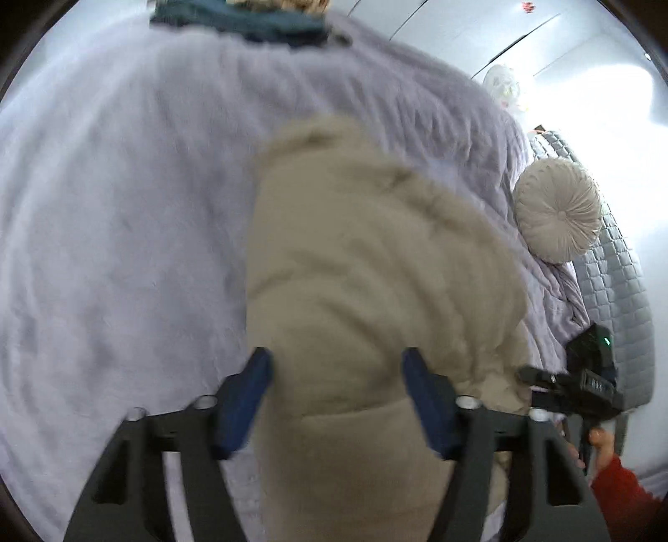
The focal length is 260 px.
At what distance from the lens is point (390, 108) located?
1.168 ft

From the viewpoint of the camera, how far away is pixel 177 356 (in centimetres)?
15.6

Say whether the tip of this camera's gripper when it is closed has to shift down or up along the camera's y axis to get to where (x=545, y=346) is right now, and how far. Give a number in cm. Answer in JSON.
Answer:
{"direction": "down", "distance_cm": 13.4}

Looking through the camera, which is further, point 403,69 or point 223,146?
point 403,69

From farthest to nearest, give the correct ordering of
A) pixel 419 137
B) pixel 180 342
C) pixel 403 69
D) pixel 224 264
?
pixel 403 69
pixel 419 137
pixel 224 264
pixel 180 342

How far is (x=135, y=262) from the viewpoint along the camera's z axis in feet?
0.508

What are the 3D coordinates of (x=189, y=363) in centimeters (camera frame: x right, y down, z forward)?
(-10.6, 5.7, 15.9)

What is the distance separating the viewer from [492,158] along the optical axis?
0.573 metres

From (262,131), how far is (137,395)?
0.880 feet

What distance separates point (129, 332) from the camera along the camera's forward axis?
0.463ft

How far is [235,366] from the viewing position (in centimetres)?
17.6

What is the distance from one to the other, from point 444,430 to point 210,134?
10.97 inches

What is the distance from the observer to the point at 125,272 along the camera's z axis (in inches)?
5.84

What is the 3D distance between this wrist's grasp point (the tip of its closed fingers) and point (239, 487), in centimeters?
14.1

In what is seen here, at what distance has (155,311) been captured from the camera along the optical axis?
155 millimetres

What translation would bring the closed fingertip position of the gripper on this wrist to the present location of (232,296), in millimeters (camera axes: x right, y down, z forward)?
(-79, -26, 57)

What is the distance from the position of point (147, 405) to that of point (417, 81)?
0.819 metres

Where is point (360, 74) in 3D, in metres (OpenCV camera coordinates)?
(0.041, -0.341, 0.314)

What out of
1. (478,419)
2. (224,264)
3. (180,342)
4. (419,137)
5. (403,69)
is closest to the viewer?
(478,419)

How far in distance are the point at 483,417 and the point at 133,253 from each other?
23.3cm

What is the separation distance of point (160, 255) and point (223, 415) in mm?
156

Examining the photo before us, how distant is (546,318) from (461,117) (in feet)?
2.081

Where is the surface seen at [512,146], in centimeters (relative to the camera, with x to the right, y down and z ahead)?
(60.9, -47.9, 64.1)

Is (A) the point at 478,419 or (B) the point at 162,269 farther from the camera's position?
(B) the point at 162,269

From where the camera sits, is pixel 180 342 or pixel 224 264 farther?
pixel 224 264

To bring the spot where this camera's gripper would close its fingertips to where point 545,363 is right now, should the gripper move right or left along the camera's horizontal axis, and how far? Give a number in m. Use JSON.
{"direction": "right", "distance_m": 0.558}

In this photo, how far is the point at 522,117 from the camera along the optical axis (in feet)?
4.167
